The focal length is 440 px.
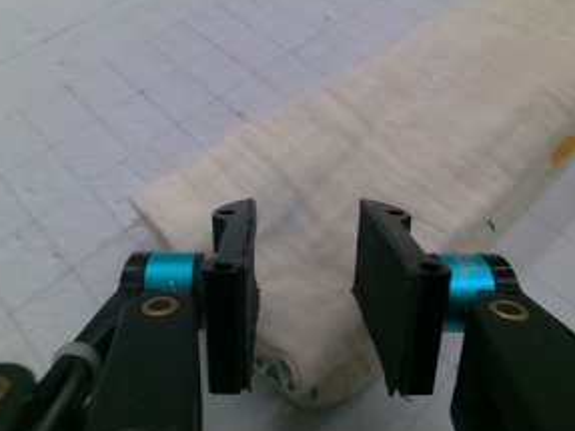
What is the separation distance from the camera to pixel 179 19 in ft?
0.630

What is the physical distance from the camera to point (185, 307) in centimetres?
6.7

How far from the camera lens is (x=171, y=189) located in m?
0.127

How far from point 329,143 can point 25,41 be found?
14.2 centimetres

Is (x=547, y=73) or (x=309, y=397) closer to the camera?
(x=309, y=397)

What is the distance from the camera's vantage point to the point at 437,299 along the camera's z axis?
0.239 ft

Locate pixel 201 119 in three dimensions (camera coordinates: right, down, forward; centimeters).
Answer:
(-3.2, -3.6, 16.1)

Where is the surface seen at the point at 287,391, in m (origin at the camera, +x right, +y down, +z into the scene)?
(0.000, 0.044, 0.108)

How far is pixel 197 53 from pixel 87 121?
5.4 centimetres

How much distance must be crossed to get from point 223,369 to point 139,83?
0.132m

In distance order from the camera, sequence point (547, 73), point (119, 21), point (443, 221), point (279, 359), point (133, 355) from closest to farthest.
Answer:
point (133, 355) < point (279, 359) < point (443, 221) < point (547, 73) < point (119, 21)

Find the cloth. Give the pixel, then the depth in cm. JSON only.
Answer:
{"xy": [401, 157], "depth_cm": 14.0}

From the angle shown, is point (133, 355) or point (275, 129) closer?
point (133, 355)

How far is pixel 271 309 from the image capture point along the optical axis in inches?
3.96

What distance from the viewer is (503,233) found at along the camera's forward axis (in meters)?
0.141

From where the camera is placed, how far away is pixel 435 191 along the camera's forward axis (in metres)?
0.127

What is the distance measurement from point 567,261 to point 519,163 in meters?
0.034

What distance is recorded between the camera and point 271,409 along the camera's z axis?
11.0cm
